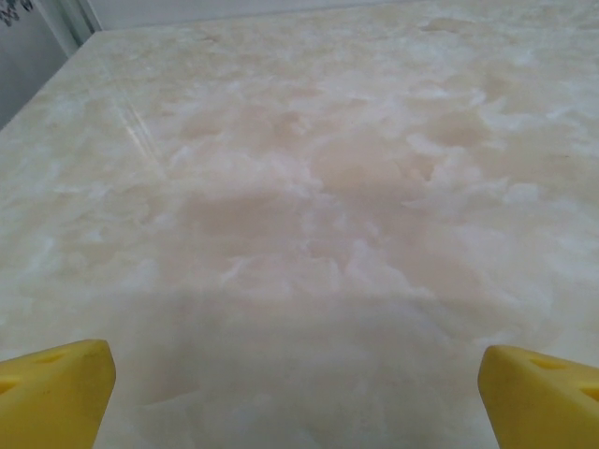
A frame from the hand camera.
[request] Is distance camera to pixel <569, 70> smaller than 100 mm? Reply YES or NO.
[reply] NO
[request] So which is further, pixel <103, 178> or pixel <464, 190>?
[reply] pixel <103, 178>
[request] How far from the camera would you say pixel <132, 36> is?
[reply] 390 mm
